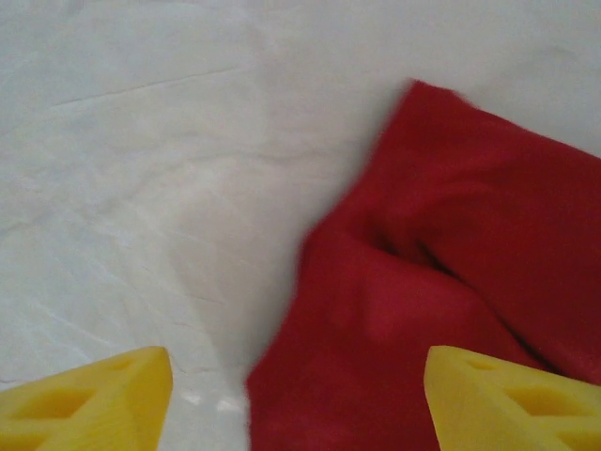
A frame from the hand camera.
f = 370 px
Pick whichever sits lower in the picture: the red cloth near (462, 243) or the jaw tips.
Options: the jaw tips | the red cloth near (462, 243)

the jaw tips

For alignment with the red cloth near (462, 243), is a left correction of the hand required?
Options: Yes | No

No

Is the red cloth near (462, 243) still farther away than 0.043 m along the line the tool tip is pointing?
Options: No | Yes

Yes

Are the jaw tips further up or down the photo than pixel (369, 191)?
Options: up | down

down

